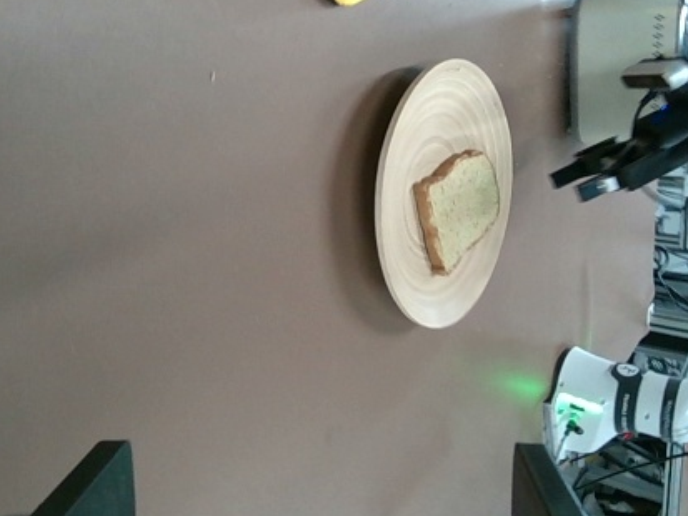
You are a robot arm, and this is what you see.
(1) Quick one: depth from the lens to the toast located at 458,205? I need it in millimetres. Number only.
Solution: 743
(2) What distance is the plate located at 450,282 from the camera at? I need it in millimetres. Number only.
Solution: 764
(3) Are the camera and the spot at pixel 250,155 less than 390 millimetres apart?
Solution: no
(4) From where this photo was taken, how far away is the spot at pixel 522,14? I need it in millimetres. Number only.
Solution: 894
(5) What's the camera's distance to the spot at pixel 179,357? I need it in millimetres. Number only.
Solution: 501
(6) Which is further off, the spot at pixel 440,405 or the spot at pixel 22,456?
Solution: spot at pixel 440,405
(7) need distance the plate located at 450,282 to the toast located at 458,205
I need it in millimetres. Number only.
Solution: 92
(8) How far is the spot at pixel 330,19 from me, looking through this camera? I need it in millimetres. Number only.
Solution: 583
